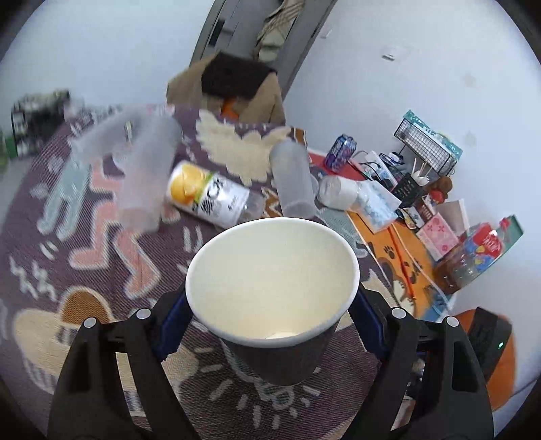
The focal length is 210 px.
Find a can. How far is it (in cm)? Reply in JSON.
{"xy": [344, 147], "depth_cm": 54.5}
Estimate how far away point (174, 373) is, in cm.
14.4
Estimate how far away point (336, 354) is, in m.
0.221
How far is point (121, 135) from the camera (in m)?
0.275
